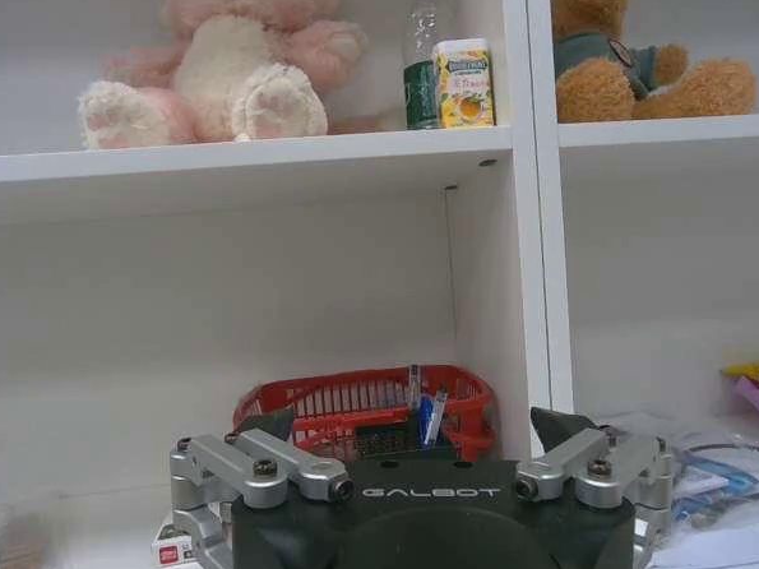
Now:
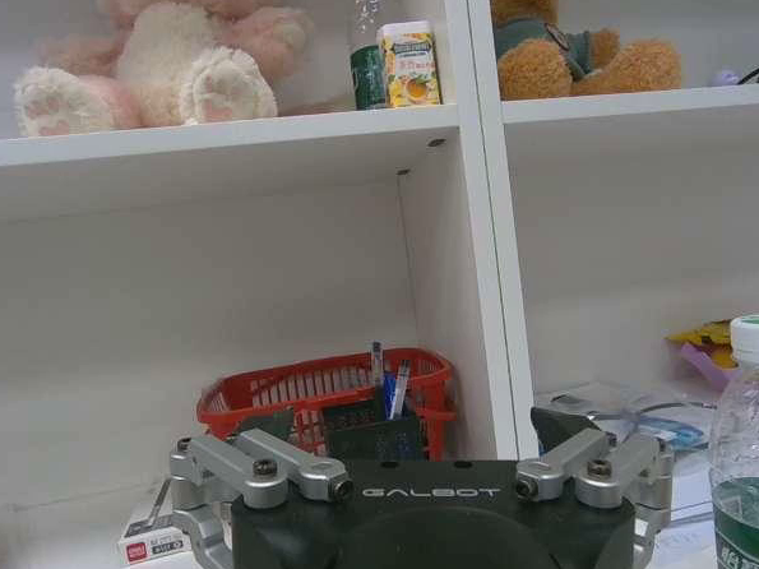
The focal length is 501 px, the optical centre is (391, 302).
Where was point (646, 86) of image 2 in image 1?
[715, 108]
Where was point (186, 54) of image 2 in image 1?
[242, 67]
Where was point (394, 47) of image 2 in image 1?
[449, 65]
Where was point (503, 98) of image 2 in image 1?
[559, 120]
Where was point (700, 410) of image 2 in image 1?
[756, 454]
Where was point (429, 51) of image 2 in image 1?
[485, 69]
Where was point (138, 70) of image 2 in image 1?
[194, 82]
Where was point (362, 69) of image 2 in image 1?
[415, 84]
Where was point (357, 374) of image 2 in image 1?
[394, 389]
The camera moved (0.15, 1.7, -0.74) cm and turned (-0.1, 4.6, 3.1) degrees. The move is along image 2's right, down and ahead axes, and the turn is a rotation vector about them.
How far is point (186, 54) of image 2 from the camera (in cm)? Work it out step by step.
Same point in image 1: (242, 67)
Lens distortion: small
Corrected for the turn = (242, 67) rotated by (0.1, -4.6, -3.1) degrees = (184, 69)
Disparity in y = 69 - 54 = 15 px
Pixels from centre = 69 - 302 = -233 px
Depth = (focal length · move down - pixels from centre · move ahead) / disparity = (501 · 1.7 - (-233) · (-0.74)) / 15 = (851.7 - 172.42) / 15 = 679.28 / 15 = 45.3 cm
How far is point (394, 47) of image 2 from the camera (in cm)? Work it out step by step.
Same point in image 1: (449, 65)
Lens distortion: small
Corrected for the turn = (449, 65) rotated by (0.1, -4.6, -3.1) degrees = (396, 63)
Disparity in y = 63 - 47 = 16 px
Pixels from centre = 63 - 302 = -239 px
Depth = (focal length · move down - pixels from centre · move ahead) / disparity = (501 · 1.7 - (-239) · (-0.74)) / 16 = (851.7 - 176.86) / 16 = 674.84 / 16 = 42.2 cm
